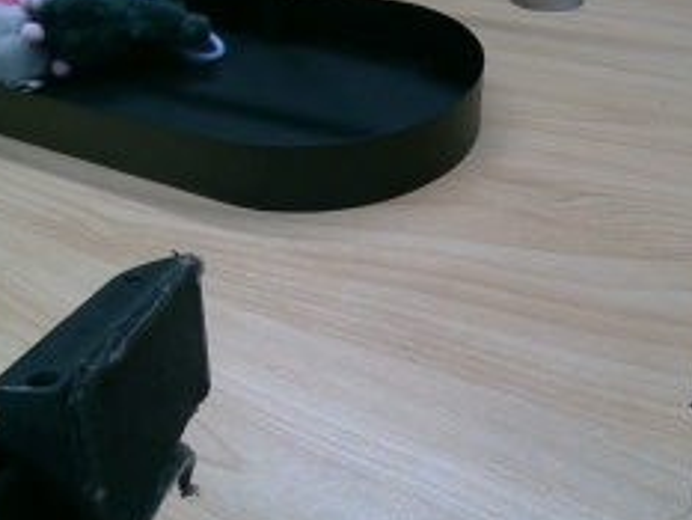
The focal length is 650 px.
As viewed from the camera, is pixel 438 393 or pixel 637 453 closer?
pixel 637 453

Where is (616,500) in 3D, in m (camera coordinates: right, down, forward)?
(0.067, 0.060, 0.154)

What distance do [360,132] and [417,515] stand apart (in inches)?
7.24

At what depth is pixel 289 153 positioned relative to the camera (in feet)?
0.785

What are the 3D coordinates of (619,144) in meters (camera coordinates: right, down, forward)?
(0.123, -0.052, 0.280)

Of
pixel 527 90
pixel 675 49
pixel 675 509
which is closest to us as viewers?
pixel 675 509

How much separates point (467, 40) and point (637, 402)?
0.633 feet

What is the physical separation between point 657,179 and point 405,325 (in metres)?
0.133

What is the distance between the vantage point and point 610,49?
0.357 meters

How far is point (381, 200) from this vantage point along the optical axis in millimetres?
256

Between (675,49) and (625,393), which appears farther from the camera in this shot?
(675,49)

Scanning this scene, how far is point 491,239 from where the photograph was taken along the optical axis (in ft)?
0.772

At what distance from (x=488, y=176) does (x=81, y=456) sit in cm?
22.3

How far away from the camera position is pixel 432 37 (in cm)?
33.0

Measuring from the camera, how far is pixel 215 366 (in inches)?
7.81

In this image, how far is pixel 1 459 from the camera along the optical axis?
0.068 meters

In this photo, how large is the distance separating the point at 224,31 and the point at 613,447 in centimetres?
33.3

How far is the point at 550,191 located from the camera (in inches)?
10.07

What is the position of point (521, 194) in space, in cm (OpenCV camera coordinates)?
(7.1, -2.6, 25.5)

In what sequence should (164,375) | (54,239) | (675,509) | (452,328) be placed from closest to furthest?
1. (164,375)
2. (675,509)
3. (452,328)
4. (54,239)

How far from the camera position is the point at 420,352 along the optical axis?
19.6cm

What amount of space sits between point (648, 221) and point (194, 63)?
9.99 inches

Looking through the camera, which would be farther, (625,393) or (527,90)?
(527,90)
